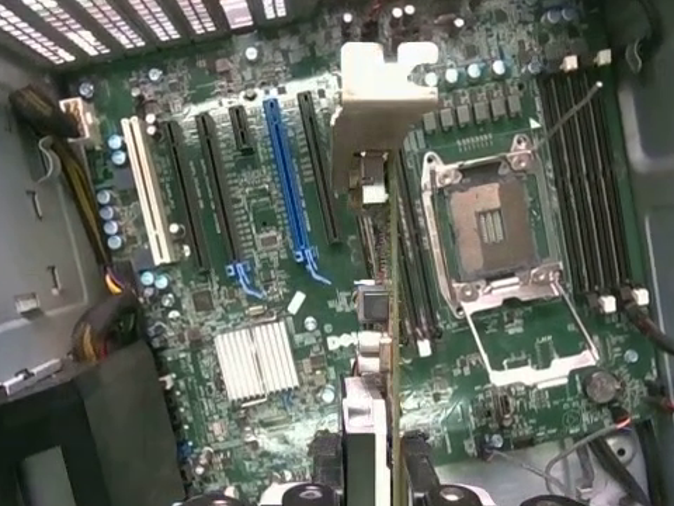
**the depth at the spot at column 35, row 450 (centimetres)?**
It's 20.9 cm away.

**how far the spot at column 530, row 447 from the spot at column 322, row 335
Give it in centimetres.**
Somewhere around 15.4 cm.

**More than 72 cm between the camera and the spot at column 113, row 54?**
No.

**Distance of the spot at column 530, row 447 from the lens (centimetres)?**
Estimated at 35.0 cm.

**Work out how far the spot at column 209, row 145 is from the camera's viewpoint. Give it in centimetres.**
33.3 cm or so.

**Depth of the spot at column 438, row 340 from the viewer (centimetres)?**
34.3 cm or so.

